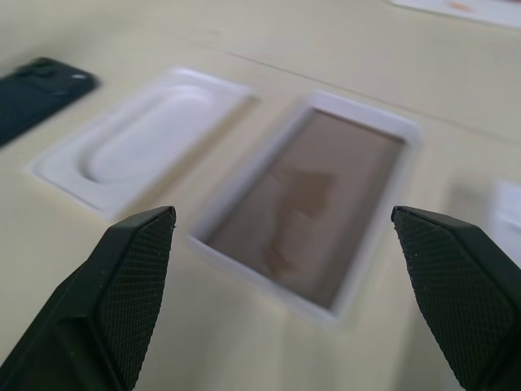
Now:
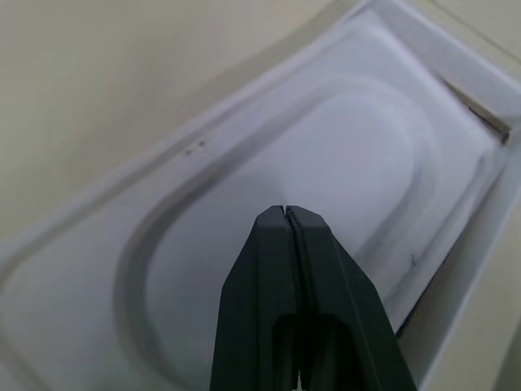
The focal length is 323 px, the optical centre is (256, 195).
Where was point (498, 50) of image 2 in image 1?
[394, 102]
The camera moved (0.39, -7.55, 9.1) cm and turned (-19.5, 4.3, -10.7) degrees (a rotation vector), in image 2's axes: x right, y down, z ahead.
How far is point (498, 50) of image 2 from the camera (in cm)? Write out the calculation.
Match in image 1: (394, 102)
Lens distortion: small
Corrected for the turn = (394, 102) rotated by (19.5, -4.3, 10.7) degrees = (413, 2)
Shift in x = 413 - 498 = -85 px
Pixels from centre = 413 - 256 = 157 px
Depth = (focal length * move right - pixels from centre * move ahead) / shift = (323 * 0.39 - 157 * 9.1) / (-85) = (125.97 - 1428.7) / (-85) = -1302.73 / (-85) = 15.3 cm
